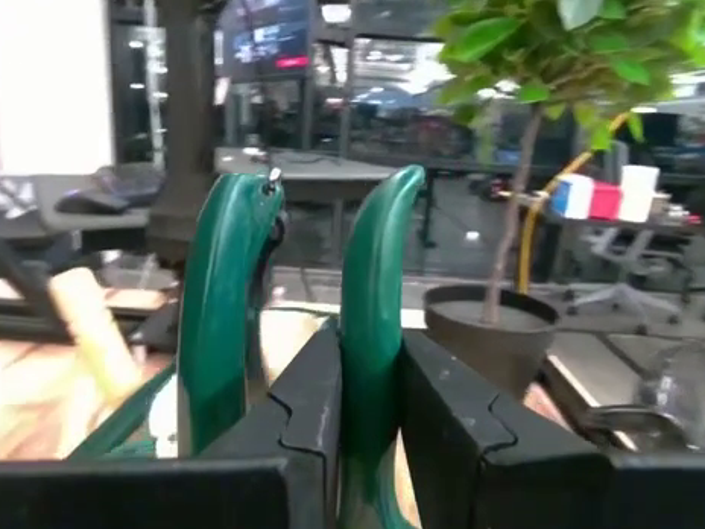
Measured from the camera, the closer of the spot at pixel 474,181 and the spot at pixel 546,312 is the spot at pixel 546,312.
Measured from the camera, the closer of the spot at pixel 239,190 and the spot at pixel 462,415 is the spot at pixel 462,415.
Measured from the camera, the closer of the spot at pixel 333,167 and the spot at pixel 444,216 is the spot at pixel 333,167.
